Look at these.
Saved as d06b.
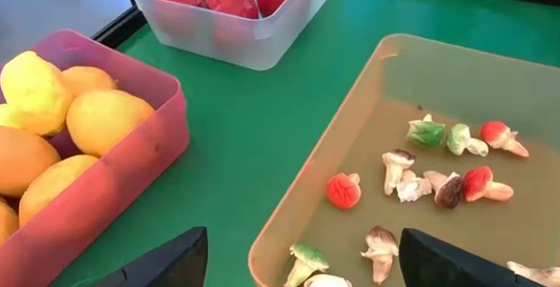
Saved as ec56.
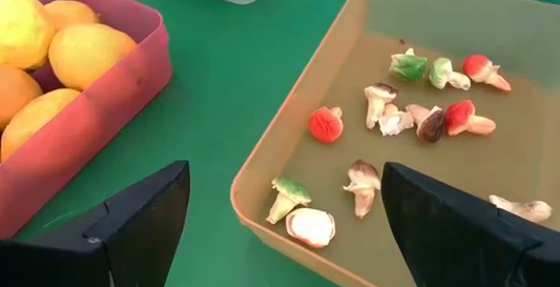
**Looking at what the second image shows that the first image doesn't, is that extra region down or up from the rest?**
down

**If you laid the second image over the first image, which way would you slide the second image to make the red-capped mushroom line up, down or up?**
down

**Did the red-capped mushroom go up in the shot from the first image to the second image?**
yes

